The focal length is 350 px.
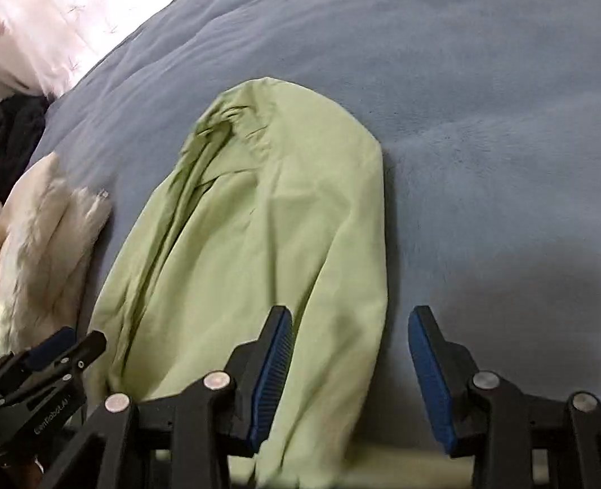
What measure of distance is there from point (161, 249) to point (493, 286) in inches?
9.35

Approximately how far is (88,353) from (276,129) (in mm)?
200

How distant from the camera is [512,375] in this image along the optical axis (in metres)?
0.127

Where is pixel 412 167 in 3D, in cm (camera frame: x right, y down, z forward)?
(6.5, -4.5, 19.1)

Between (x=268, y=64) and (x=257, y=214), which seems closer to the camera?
(x=257, y=214)

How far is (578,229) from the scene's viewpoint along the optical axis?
131 mm

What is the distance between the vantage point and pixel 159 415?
0.075m

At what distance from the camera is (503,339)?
0.443 ft

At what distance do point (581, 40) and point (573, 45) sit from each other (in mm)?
10

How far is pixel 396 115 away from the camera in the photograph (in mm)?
209

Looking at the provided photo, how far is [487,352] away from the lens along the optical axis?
0.449ft

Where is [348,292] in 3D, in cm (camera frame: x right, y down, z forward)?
(2.3, 2.3, 16.6)

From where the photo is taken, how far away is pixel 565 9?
6.50 inches

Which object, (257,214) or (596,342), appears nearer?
(596,342)

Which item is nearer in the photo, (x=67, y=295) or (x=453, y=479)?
(x=453, y=479)

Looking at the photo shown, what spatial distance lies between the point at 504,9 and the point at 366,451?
0.323 metres

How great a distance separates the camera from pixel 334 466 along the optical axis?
137mm

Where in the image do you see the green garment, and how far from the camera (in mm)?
(265,232), 197 mm
